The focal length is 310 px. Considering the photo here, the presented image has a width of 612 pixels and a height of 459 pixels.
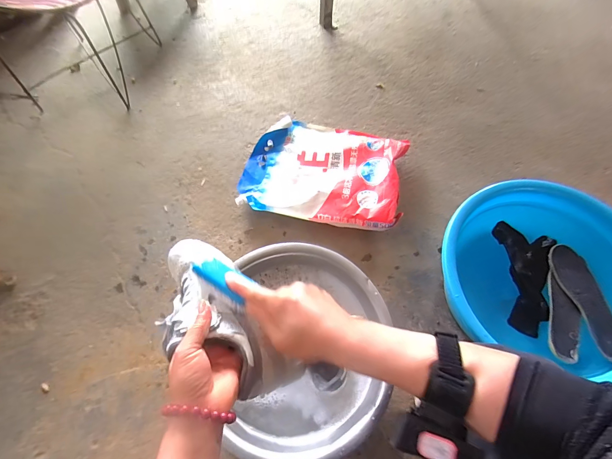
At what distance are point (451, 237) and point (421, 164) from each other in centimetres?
39.1

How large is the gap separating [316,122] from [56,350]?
3.232 ft

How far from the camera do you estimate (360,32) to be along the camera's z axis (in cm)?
130.7

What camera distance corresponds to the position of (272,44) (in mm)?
1274

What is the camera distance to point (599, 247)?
2.447 ft

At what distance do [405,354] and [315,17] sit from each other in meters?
1.43

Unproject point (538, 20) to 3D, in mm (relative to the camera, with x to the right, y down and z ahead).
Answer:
(1034, -929, 1400)

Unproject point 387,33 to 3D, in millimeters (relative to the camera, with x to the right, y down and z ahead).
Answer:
(344, -820, 1319)

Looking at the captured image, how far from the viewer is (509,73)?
1213 millimetres

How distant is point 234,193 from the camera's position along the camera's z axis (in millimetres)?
945

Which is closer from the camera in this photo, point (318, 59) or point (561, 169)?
point (561, 169)

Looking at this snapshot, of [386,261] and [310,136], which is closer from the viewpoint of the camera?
[386,261]

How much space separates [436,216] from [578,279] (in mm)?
357

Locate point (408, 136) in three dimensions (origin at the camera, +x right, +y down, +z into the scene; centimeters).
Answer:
(35.1, -31.8, 107.5)

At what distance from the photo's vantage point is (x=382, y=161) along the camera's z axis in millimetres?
903

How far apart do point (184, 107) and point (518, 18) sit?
1511 millimetres

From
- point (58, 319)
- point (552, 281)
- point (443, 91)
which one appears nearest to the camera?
point (552, 281)

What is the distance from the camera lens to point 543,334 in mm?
699

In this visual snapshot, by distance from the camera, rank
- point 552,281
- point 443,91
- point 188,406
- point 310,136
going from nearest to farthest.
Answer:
point 188,406, point 552,281, point 310,136, point 443,91

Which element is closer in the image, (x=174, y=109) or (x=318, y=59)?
(x=174, y=109)

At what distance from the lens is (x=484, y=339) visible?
1.988 feet

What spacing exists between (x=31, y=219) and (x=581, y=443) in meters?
1.22

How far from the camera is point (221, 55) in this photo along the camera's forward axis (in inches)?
48.66
